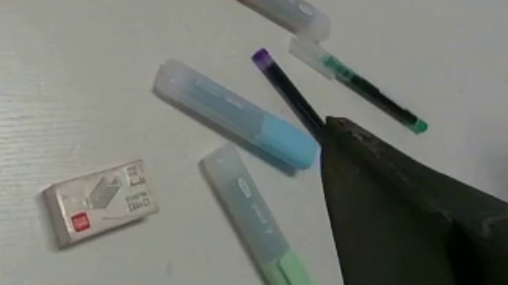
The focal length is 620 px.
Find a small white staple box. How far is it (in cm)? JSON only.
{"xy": [91, 204], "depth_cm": 31.2}
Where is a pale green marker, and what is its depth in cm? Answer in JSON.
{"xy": [311, 54], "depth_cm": 45.6}
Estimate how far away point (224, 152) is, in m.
0.377
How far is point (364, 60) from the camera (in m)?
0.489
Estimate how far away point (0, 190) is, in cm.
30.7
